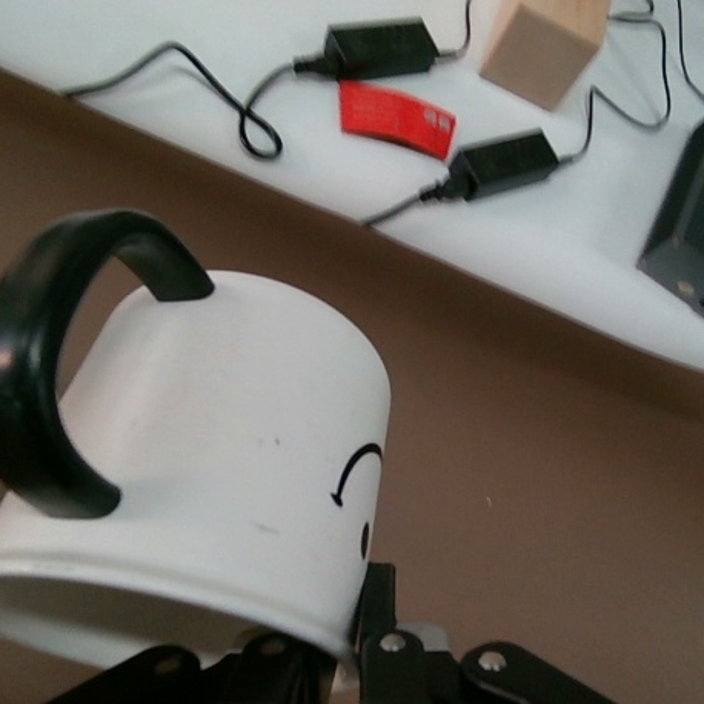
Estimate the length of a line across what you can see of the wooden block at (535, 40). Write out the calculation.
Actual size ≈ 10.0 cm
Opposite edges: (496, 27), (591, 59)
Size in pixels = √((591 - 496)² + (59 - 27)²) = 100 px
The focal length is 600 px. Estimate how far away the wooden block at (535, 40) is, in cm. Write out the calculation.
Distance = focal length × actual size / size in pixels = 600 × 10.0 / 100 = 60.0 cm
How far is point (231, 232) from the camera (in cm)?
48.0
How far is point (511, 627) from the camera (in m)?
0.45
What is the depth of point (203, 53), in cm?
53.6
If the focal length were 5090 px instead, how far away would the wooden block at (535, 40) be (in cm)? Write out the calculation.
Distance = focal length × actual size / size in pixels = 5090 × 10.0 / 100 = 509.0 cm
